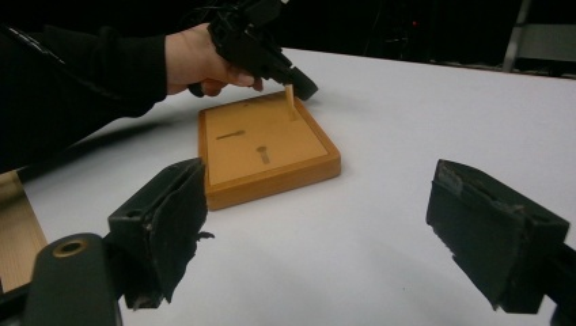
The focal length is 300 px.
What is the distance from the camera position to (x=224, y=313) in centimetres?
17.2

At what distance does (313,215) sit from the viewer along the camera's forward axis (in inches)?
8.93

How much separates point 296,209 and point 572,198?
0.194 meters

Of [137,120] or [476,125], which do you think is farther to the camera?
[137,120]

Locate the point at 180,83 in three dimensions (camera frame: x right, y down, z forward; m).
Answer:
(-0.122, -0.090, 0.334)

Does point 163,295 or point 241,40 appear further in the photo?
point 241,40

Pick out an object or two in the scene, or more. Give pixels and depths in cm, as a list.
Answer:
- short pale peg (290, 98): 33.9 cm

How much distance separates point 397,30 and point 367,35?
402mm

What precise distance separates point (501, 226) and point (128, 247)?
3.31 inches

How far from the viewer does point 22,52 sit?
0.883ft

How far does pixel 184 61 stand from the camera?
31.5 cm

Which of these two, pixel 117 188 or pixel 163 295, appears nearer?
pixel 163 295

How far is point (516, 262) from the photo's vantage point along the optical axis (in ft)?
0.211

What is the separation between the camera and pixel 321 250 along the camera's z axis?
199mm

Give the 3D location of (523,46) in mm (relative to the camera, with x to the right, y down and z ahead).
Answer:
(1112, -546, 1380)

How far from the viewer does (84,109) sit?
30.9cm

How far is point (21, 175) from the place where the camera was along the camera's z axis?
339 millimetres

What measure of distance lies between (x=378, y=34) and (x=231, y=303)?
1.600m
